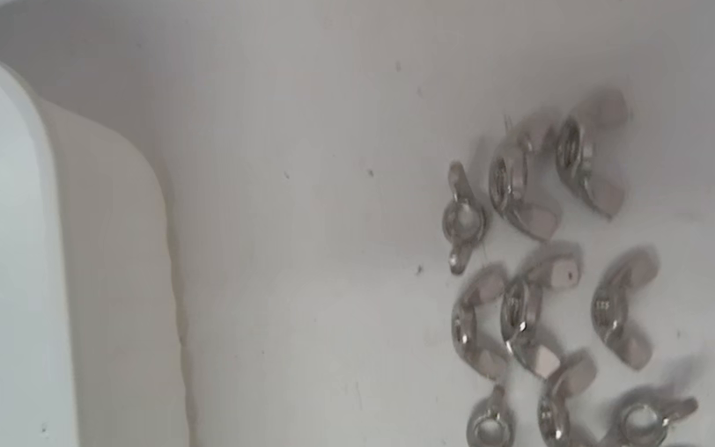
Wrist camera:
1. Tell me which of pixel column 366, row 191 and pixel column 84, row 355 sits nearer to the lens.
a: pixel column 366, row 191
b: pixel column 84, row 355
b
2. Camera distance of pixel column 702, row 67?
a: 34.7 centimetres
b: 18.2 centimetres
b
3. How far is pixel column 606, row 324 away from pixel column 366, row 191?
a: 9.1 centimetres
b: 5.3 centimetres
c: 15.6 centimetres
a
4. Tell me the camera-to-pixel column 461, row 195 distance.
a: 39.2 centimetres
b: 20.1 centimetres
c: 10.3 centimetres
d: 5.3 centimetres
b
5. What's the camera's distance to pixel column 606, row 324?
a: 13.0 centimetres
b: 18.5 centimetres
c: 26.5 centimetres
b
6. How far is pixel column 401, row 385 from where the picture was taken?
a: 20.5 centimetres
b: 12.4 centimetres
a
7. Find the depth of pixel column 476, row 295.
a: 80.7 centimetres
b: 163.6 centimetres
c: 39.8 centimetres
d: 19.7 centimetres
d
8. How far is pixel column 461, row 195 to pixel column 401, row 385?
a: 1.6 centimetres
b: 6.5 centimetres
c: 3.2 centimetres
b
